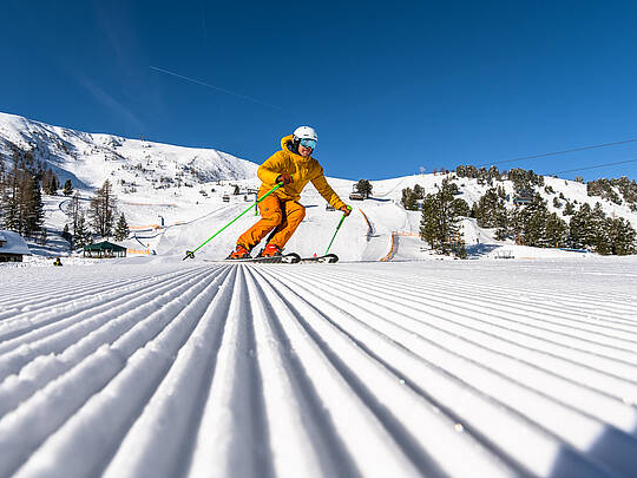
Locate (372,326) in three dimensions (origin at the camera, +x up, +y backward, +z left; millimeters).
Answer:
(-442, -1613, -269)

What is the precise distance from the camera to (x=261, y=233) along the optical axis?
8.54m

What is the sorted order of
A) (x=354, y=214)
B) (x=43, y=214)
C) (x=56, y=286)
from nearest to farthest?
(x=56, y=286)
(x=354, y=214)
(x=43, y=214)

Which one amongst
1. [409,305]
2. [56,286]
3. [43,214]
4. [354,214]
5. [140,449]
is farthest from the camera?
[43,214]

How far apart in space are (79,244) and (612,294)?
55880 mm

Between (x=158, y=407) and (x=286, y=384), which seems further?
(x=286, y=384)

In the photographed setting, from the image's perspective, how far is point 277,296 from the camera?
8.20 feet

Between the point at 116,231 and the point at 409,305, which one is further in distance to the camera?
the point at 116,231

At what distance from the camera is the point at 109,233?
51.0 meters

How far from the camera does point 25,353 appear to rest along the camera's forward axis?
1.06 meters

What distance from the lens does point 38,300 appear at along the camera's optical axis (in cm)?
206

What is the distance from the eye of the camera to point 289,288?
9.83 feet

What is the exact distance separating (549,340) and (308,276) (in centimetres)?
298

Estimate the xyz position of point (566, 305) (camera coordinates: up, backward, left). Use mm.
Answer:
(-446, -2183, -1668)

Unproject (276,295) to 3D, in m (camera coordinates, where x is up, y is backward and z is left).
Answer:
(-0.46, -2.56, 0.34)

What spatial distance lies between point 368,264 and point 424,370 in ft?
20.0

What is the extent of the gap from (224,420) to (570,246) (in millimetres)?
55059

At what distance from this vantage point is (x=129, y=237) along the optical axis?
45.2m

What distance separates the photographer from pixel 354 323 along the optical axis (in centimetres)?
164

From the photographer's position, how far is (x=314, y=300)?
2.34 meters

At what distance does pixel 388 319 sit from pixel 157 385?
47.0 inches

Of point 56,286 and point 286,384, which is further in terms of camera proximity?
point 56,286

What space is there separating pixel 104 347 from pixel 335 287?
2099mm
